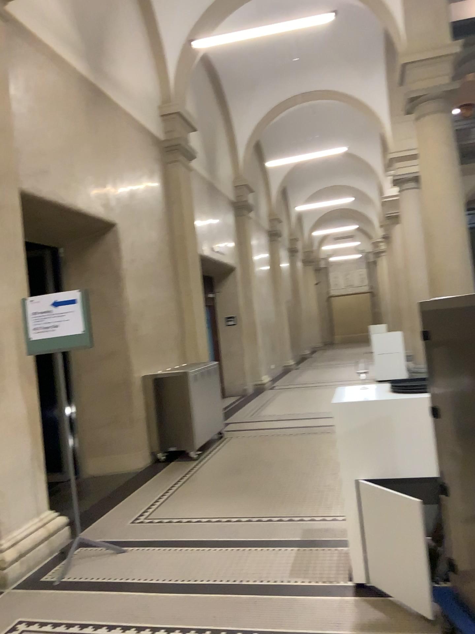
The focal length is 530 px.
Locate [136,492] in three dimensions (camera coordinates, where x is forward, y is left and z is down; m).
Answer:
(4.81, 0.93, 1.62)

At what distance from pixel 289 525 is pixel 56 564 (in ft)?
5.17

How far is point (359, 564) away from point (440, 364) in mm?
1348

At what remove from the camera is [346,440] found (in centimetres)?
280

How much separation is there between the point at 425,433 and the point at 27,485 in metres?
2.69

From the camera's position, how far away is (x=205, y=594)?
2.90 meters

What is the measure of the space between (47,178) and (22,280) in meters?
1.11

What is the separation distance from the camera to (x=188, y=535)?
12.2 ft

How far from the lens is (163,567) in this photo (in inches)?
129

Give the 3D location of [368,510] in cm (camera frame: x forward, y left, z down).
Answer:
(272, -67, 100)

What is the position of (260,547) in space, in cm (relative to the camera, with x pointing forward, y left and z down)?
(342, -14, 150)

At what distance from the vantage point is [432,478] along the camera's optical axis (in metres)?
2.66

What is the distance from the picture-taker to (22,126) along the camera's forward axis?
4.34 metres

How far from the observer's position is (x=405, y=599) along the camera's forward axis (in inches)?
100

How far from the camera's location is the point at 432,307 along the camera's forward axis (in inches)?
84.1

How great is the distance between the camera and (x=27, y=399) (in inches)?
148

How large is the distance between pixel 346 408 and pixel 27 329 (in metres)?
2.29
